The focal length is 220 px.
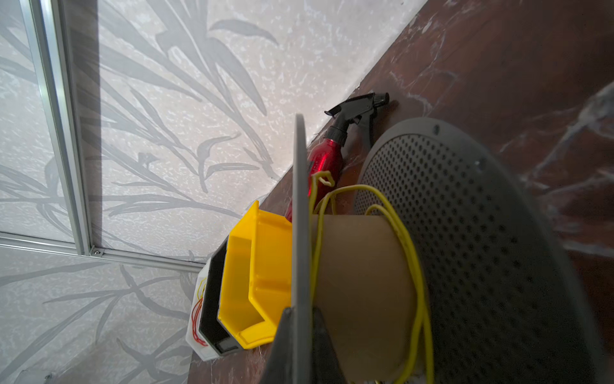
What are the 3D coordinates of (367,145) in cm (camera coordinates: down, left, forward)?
(-5.5, -8.3, 26.3)

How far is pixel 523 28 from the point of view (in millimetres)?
167

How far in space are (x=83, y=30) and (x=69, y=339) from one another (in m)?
0.785

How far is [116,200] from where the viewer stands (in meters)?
0.576

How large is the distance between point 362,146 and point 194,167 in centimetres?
39.5

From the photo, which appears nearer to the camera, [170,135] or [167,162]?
[170,135]

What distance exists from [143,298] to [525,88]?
1.029m

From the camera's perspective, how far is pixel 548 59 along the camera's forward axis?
0.491 feet

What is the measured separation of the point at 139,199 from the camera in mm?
580

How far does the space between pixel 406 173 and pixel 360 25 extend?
0.289 metres

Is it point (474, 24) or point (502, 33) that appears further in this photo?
point (474, 24)

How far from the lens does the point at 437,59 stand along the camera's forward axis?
22.6cm

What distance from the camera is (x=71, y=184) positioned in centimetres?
46.7

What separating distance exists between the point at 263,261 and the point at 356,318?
0.694 ft

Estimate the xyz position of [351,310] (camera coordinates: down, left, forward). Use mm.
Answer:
(50, -24, 98)

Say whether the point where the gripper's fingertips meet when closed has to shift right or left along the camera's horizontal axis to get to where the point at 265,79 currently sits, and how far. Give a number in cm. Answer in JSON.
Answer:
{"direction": "left", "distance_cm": 5.6}

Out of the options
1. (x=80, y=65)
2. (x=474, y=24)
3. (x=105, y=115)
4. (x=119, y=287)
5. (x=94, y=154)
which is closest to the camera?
(x=474, y=24)

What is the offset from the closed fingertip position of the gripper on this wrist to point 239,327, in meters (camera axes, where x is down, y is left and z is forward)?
(0.145, 0.093, 0.243)

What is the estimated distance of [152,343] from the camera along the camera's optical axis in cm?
72.0

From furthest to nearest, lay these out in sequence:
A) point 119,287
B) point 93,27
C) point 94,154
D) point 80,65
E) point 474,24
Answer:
point 119,287
point 94,154
point 80,65
point 93,27
point 474,24

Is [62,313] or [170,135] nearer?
[170,135]

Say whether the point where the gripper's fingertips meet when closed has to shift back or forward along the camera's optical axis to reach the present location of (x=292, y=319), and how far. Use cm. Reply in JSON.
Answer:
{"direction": "back", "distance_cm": 1.7}

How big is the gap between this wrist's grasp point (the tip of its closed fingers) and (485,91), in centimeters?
21.8

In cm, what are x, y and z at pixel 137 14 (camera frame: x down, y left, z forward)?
(-22.6, 21.8, 29.1)

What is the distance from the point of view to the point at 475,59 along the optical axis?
0.192m

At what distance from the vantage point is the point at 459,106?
0.193 meters

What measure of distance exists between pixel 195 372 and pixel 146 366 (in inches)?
7.74
